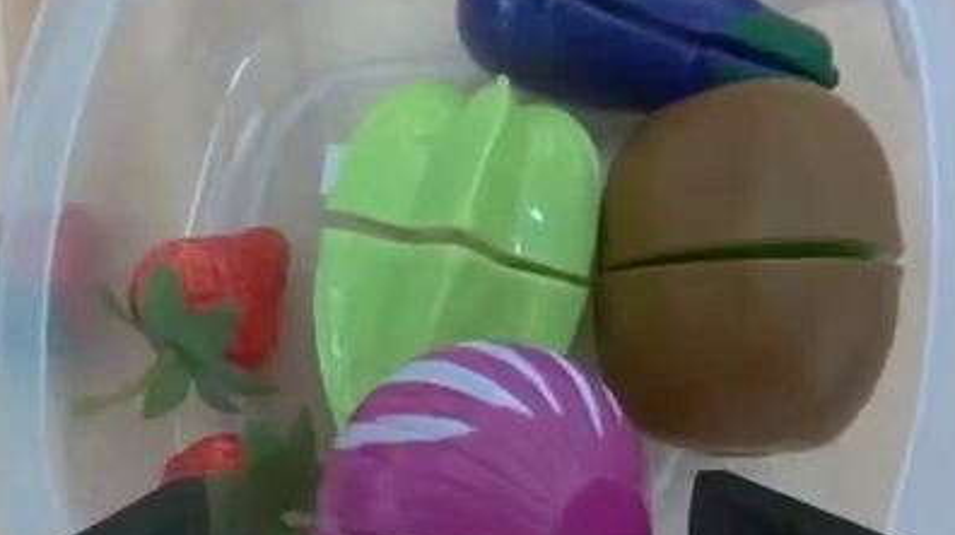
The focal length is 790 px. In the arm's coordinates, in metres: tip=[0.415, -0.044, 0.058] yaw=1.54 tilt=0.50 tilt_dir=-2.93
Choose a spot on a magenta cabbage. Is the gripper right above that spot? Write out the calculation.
Magenta cabbage: at (485, 528)
Going straight down, the gripper lands at: (456, 503)
Offset right in the image ≈ 0.004 m
Offset up in the image ≈ -0.003 m
Image right, in the arm's axes = (cos(yaw), sin(yaw)) = (cos(1.54), sin(1.54)) = (0.031, 1.000)
Image up, in the arm's axes = (-sin(yaw), cos(yaw)) = (-1.000, 0.031)
Move = offset right · image right + offset up · image up = 0.004 · (0.031, 1.000) + (-0.003) · (-1.000, 0.031) = (0.003, 0.004) m
New position = tip + move = (0.415, -0.044) + (0.003, 0.004) = (0.418, -0.040) m
Distance to move = √(0.003² + 0.004²) = 0.005 m
Lined up (within 0.02 m)? 0.005 < 0.02, so yes
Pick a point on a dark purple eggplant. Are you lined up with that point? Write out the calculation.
Dark purple eggplant: at (630, 18)
Going straight down, the gripper lands at: (456, 503)
Offset right in the image ≈ 0.032 m
Offset up in the image ≈ 0.088 m
Image right, in the arm's axes = (cos(yaw), sin(yaw)) = (cos(1.54), sin(1.54)) = (0.031, 1.000)
Image up, in the arm's axes = (-sin(yaw), cos(yaw)) = (-1.000, 0.031)
Move = offset right · image right + offset up · image up = 0.032 · (0.031, 1.000) + 0.088 · (-1.000, 0.031) = (-0.087, 0.035) m
New position = tip + move = (0.415, -0.044) + (-0.087, 0.035) = (0.328, -0.009) m
Distance to move = √((-0.087)² + 0.035²) = 0.094 m
Lined up (within 0.02 m)? 0.094 ≥ 0.02, so no
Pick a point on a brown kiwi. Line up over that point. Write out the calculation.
Brown kiwi: at (751, 266)
Going straight down, the gripper lands at: (456, 503)
Offset right in the image ≈ 0.045 m
Offset up in the image ≈ 0.036 m
Image right, in the arm's axes = (cos(yaw), sin(yaw)) = (cos(1.54), sin(1.54)) = (0.031, 1.000)
Image up, in the arm's axes = (-sin(yaw), cos(yaw)) = (-1.000, 0.031)
Move = offset right · image right + offset up · image up = 0.045 · (0.031, 1.000) + 0.036 · (-1.000, 0.031) = (-0.035, 0.046) m
New position = tip + move = (0.415, -0.044) + (-0.035, 0.046) = (0.380, 0.002) m
Distance to move = √((-0.035)² + 0.046²) = 0.058 m
Lined up before the move (within 0.02 m)? 0.058 ≥ 0.02, so no
